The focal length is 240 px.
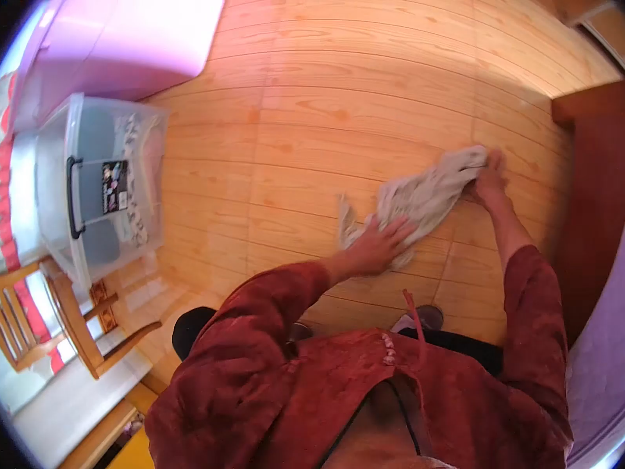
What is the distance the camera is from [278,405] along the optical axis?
17.7cm

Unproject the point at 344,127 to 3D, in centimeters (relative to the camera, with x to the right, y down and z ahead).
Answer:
(6.8, -23.6, 49.0)

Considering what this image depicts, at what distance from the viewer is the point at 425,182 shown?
1.467 ft

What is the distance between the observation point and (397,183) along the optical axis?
0.47 m

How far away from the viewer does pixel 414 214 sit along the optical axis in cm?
46.4

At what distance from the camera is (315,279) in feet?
1.28

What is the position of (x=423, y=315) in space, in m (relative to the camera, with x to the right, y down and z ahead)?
(0.269, 0.200, 0.520)

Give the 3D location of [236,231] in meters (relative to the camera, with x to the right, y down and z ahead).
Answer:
(-0.213, -0.009, 0.647)

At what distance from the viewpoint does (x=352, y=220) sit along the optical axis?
535 mm

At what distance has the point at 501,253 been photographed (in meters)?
0.30

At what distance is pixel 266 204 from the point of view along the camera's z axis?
0.59m

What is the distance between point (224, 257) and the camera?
688 millimetres
